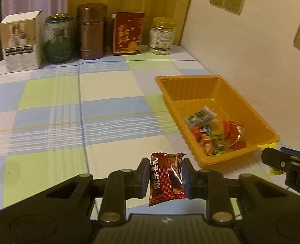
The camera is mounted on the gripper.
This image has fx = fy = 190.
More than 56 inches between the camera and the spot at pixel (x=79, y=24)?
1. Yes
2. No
2
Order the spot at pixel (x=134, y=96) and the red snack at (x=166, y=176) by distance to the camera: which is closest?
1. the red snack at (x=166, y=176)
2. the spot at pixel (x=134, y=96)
1
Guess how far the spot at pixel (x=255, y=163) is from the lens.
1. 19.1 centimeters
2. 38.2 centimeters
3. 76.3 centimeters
2
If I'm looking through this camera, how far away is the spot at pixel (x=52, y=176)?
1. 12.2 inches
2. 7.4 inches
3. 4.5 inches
1
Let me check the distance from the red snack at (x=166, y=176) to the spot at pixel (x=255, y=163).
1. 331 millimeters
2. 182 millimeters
1
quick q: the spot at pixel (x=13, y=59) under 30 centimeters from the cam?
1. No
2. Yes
1
